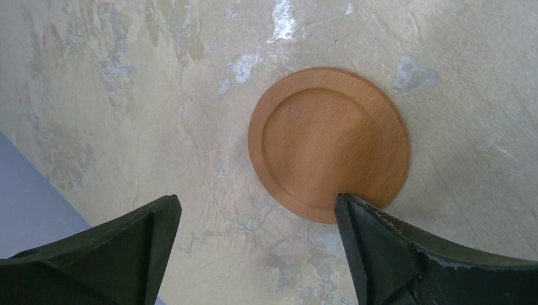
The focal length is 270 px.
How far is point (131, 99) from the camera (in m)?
0.22
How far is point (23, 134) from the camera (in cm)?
33.2
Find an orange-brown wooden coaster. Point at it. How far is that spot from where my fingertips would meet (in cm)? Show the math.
Where the fingertips would meet: pixel (258, 201), depth ≈ 14.8 cm
Orange-brown wooden coaster: pixel (329, 149), depth ≈ 15.1 cm
Ahead = object depth - fingertip depth = 15.1 - 14.8 = 0.3 cm
Right of the fingertips ≈ 3.9 cm
Down from the fingertips ≈ -2.8 cm
Straight-line distance = √(ahead² + right² + down²) = √(0.3² + 3.9² + (-2.8)²) = 4.8 cm
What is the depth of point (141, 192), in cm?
25.6
